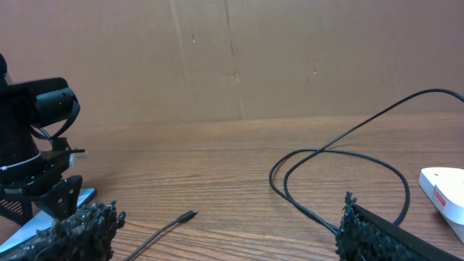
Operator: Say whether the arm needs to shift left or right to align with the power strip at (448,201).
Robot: right
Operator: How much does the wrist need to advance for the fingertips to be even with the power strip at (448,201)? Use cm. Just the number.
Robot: 12.7
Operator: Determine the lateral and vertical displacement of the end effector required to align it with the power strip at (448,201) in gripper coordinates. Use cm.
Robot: right 23.5 / down 10.5
